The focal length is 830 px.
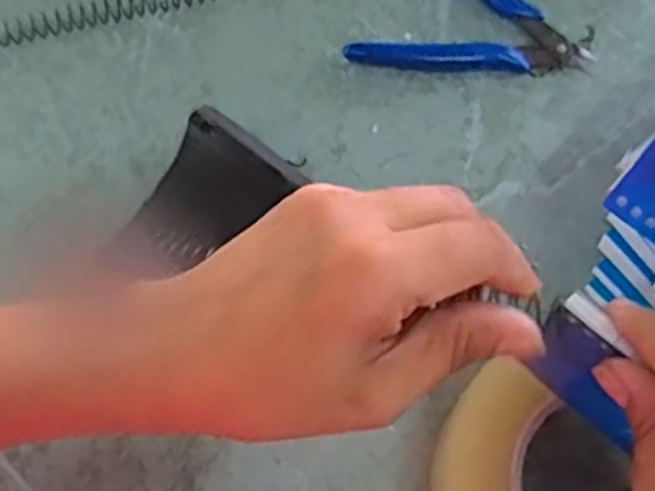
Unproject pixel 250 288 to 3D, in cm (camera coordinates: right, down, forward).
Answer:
(-2.1, 1.2, 22.6)

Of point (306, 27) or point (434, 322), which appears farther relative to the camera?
point (306, 27)

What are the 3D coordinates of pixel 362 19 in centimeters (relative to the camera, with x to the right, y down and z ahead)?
(1.8, -12.0, 43.6)

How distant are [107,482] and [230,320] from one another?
173 millimetres

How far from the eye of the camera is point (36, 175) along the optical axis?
0.413 metres

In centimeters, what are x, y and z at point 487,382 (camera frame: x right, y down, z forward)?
(6.2, 5.3, 32.1)

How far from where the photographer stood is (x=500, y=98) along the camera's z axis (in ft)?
1.374

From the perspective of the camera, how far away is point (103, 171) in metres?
0.416

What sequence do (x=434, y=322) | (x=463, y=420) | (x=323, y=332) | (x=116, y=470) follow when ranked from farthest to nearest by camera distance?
(x=116, y=470) → (x=463, y=420) → (x=434, y=322) → (x=323, y=332)

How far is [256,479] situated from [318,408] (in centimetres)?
14.6

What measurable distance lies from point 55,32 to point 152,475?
0.759 feet

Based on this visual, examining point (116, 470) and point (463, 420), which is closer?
point (463, 420)

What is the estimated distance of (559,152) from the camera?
41.0 cm

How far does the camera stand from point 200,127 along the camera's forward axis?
38.4 cm

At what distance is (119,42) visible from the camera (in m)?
0.435

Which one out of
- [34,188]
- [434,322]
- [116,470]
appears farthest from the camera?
[34,188]

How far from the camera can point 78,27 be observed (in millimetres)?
436

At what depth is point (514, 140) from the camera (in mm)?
412

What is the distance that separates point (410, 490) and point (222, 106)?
20.7 cm

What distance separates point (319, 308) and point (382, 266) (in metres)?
0.019

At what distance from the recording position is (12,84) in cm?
42.7

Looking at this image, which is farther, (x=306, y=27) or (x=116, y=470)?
(x=306, y=27)

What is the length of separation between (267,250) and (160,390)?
4.8cm
